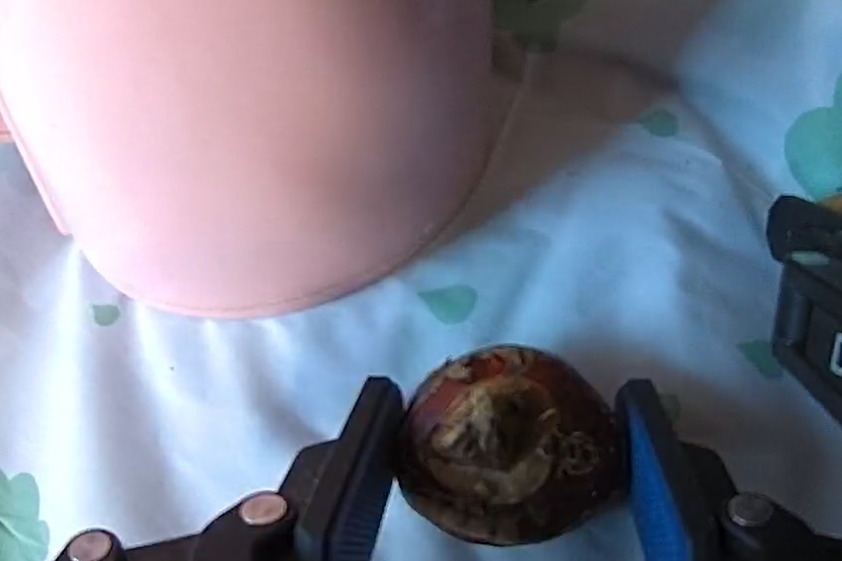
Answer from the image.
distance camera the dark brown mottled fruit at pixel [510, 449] 3.7 in
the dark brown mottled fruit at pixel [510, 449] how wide 1.5 in
